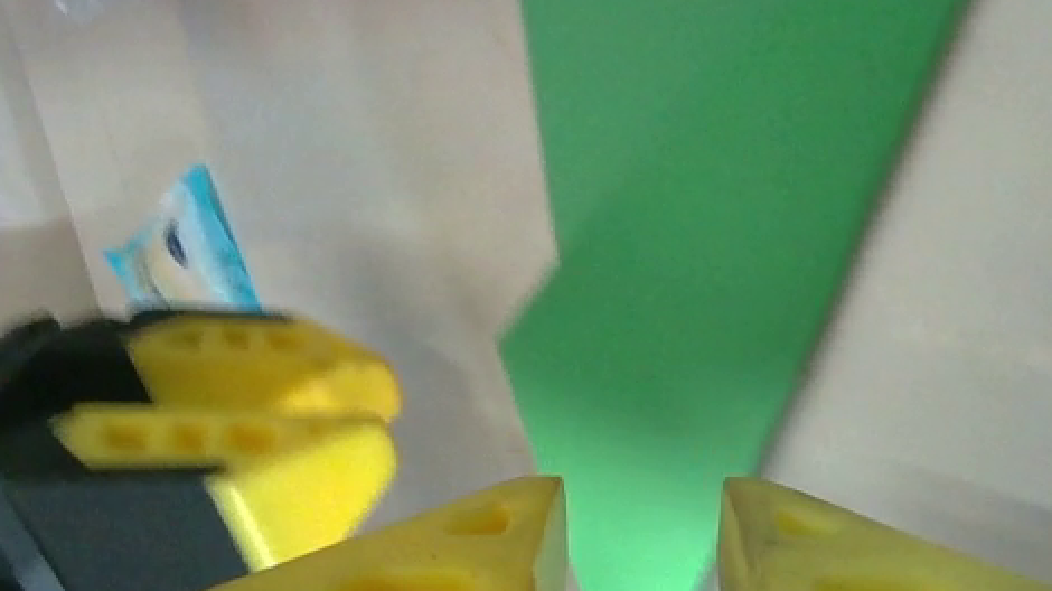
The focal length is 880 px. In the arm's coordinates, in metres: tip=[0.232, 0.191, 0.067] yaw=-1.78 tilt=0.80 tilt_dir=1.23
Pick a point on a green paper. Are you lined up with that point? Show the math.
Green paper: at (663, 348)
Where the gripper would land if lowered vertically: (918, 333)
Error right in the image ≈ -0.041 m
Error up in the image ≈ -0.017 m
Image right, in the arm's axes = (cos(yaw), sin(yaw)) = (cos(-1.78), sin(-1.78)) = (-0.208, -0.978)
Image up, in the arm's axes = (-sin(yaw), cos(yaw)) = (0.978, -0.208)
Move = error right × image right + error up × image up = -0.041 × (-0.208, -0.978) + (-0.017) × (0.978, -0.208) = (-0.008, 0.044) m
Goal = tip + move = (0.232, 0.191) + (-0.008, 0.044) = (0.224, 0.235) m
Distance to move = √((-0.008)² + 0.044²) = 0.045 m
Lined up (within 0.02 m)? 0.045 ≥ 0.02, so no
